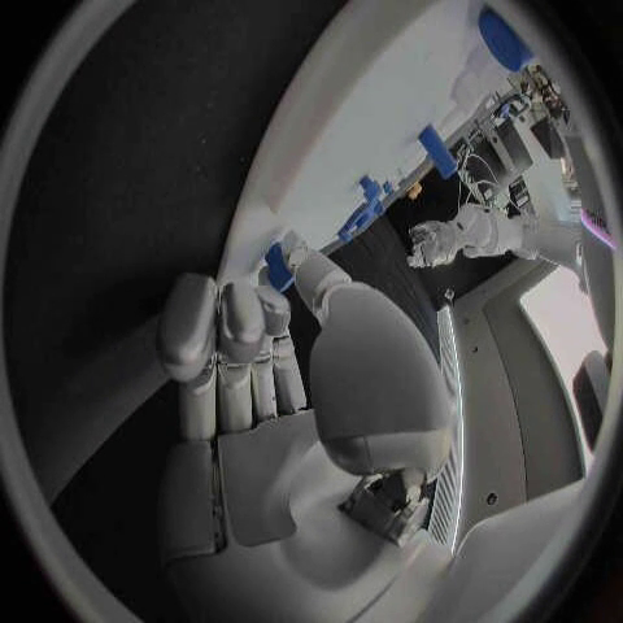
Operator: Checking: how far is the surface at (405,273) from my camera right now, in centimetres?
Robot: 190.6 centimetres
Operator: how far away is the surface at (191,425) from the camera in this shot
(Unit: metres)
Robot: 0.071 metres
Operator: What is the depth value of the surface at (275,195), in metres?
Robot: 0.066 metres
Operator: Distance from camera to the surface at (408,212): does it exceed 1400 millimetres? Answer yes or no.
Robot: yes
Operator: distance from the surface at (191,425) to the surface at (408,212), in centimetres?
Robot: 304.8 centimetres
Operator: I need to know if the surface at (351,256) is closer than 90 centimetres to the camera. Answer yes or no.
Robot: no
